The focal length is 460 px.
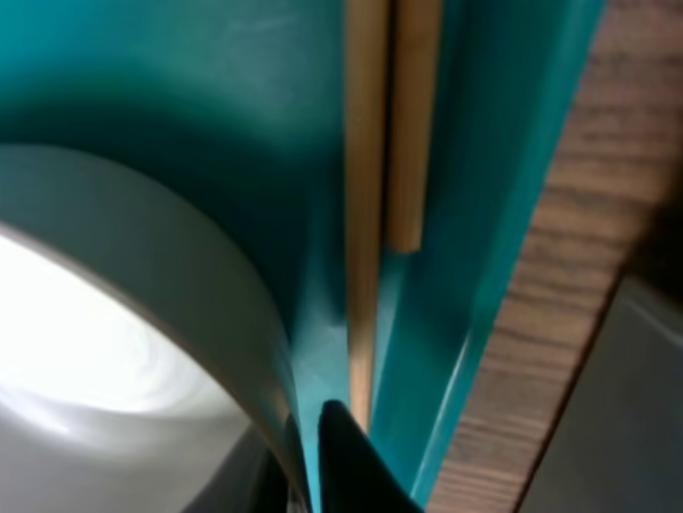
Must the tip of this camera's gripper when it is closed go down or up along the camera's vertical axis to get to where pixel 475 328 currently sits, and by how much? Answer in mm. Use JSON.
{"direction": "up", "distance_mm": 21}

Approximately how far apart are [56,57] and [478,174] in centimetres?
8.2

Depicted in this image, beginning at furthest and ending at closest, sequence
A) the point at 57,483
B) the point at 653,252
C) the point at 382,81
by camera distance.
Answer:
the point at 57,483
the point at 653,252
the point at 382,81

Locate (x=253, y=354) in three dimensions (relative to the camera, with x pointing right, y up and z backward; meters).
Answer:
(-0.016, -0.017, -0.081)

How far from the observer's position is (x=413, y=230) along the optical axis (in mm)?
90

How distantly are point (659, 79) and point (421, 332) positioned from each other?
6.2 cm

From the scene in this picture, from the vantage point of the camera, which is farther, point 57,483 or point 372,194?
point 57,483

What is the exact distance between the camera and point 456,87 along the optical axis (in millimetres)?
82

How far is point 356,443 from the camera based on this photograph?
0.073 meters

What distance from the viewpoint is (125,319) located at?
0.110m

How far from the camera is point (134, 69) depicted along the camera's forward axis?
0.084 meters

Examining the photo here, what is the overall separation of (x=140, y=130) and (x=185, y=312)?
0.044 metres

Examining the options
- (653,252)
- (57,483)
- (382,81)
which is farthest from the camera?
(57,483)

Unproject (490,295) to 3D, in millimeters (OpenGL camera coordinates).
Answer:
(27, -7, -87)

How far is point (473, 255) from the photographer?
0.086 m

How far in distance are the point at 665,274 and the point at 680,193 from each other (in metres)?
0.018

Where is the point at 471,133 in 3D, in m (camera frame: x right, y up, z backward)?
(0.022, 0.021, -0.081)

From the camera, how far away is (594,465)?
0.362 ft

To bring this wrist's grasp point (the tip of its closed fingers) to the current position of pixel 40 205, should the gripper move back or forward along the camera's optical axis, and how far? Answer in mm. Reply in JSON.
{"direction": "back", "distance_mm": 29}

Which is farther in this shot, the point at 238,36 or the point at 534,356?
the point at 534,356

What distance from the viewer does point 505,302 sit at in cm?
10.7

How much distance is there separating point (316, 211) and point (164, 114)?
36 millimetres

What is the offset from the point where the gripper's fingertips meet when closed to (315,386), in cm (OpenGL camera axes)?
(0.1, 0.0, -2.7)

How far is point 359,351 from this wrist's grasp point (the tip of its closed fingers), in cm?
2.1

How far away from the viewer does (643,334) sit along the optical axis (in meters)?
0.096

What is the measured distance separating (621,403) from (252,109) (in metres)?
0.097

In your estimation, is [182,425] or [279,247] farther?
[182,425]
